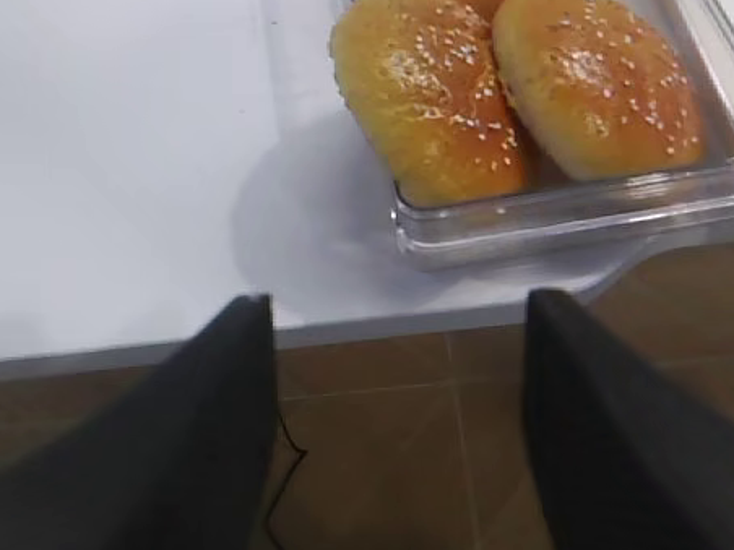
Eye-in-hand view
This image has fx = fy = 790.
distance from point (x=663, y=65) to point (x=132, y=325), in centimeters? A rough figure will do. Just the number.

21

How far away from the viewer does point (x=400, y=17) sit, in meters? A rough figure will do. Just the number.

0.27

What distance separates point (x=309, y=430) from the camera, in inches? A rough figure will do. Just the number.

43

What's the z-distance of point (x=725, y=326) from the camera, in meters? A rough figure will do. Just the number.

1.12

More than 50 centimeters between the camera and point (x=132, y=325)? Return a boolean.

false

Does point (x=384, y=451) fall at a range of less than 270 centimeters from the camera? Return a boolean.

true

